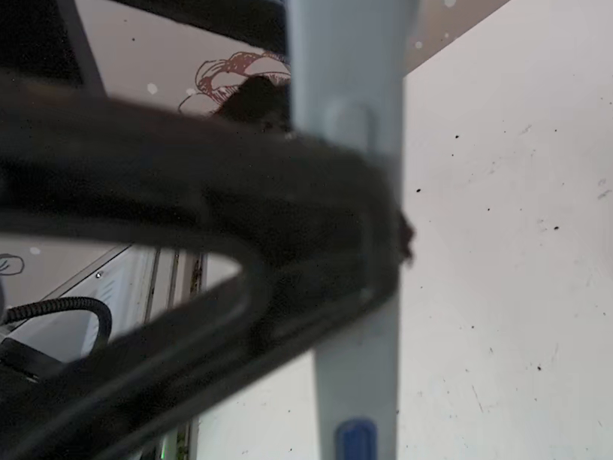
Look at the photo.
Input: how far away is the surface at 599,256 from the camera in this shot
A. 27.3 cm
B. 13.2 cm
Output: A
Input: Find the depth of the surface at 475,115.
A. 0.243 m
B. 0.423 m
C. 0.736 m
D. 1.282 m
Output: B
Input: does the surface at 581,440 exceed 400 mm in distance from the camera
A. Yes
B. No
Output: B
